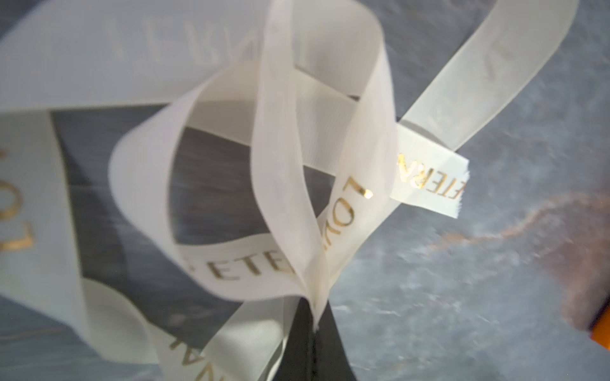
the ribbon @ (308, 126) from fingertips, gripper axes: right: 1 mm, up: 72 mm, forward: 13 mm
